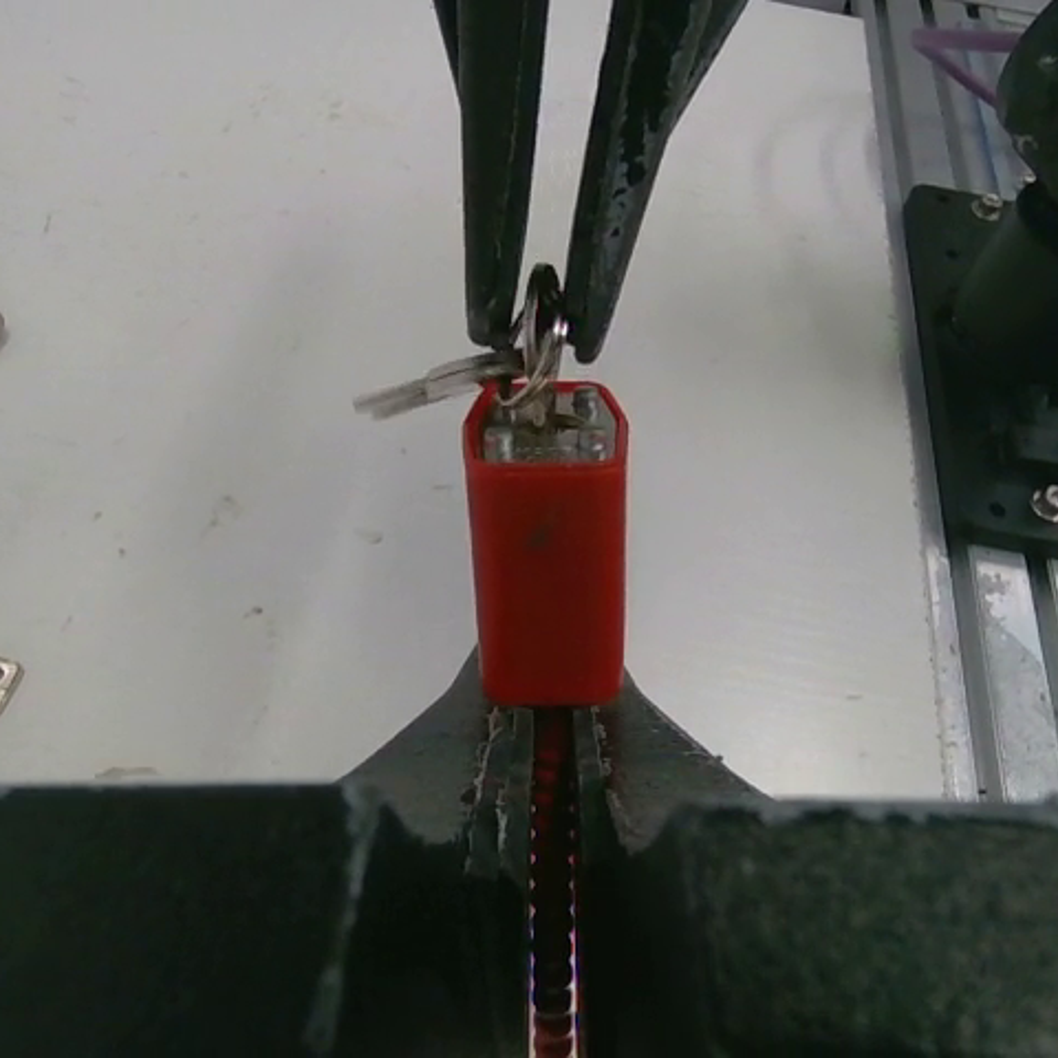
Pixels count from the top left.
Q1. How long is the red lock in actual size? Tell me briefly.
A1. close to 3.2 centimetres

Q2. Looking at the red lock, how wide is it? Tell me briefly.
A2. Roughly 1.7 centimetres.

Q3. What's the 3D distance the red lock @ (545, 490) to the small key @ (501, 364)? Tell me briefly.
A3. roughly 1.9 centimetres

